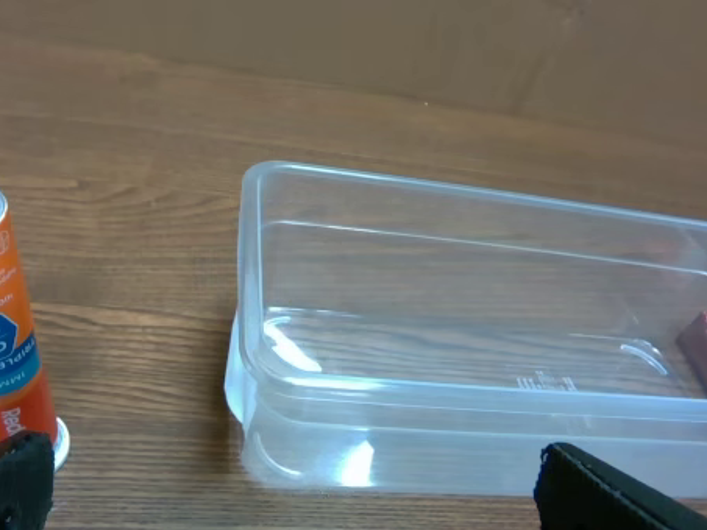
> teleop check: sideways distance from claw to the container at [464, 314] in inches? Leave out the unit. Use signs: + is left.
-4.3
> How far is the container at [464, 314] in front of your fingers, counting only the direction they point in inches? Leave out the unit.
8.3
